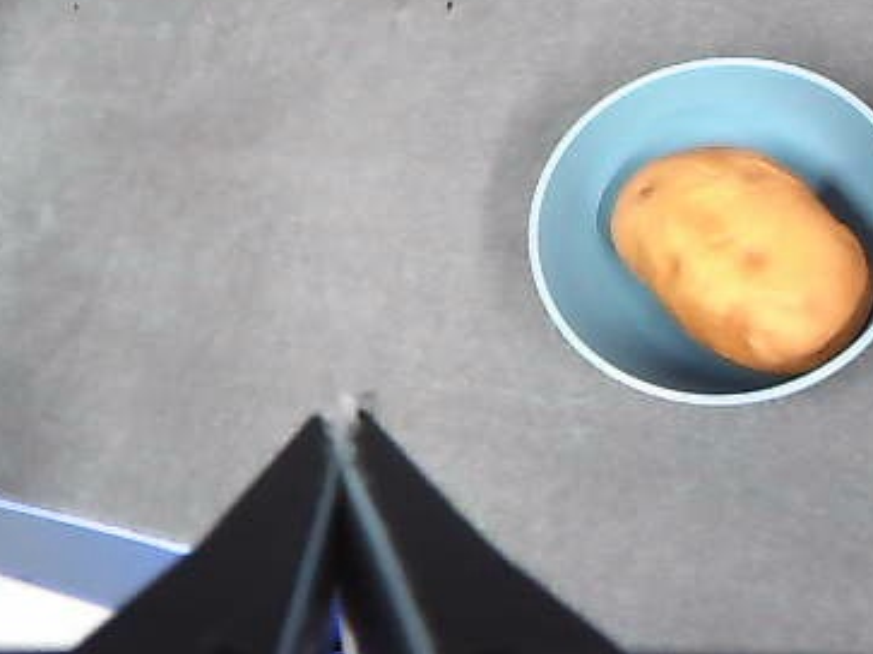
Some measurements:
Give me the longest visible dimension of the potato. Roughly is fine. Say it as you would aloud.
nine centimetres
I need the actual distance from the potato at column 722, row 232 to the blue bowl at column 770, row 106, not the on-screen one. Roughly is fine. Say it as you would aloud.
six centimetres
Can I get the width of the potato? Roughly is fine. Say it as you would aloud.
six centimetres
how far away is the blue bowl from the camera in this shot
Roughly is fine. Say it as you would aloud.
thirty-eight centimetres
